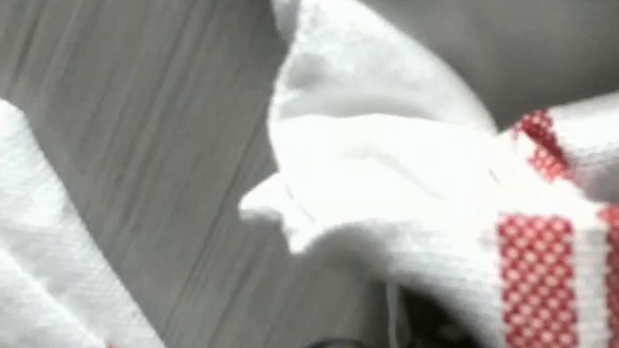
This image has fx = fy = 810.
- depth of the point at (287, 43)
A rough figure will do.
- 17 centimetres.
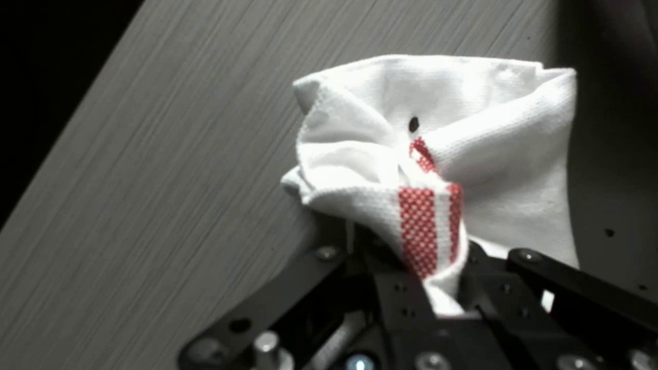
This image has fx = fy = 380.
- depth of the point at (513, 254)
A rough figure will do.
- 13 centimetres.
